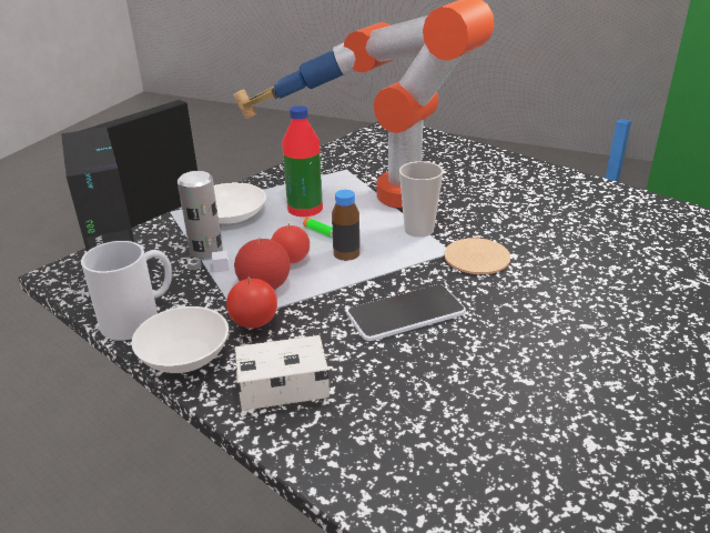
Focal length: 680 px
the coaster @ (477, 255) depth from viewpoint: 42.1 in.
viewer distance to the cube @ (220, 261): 41.0 in.
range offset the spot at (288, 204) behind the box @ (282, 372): 16.2 in.
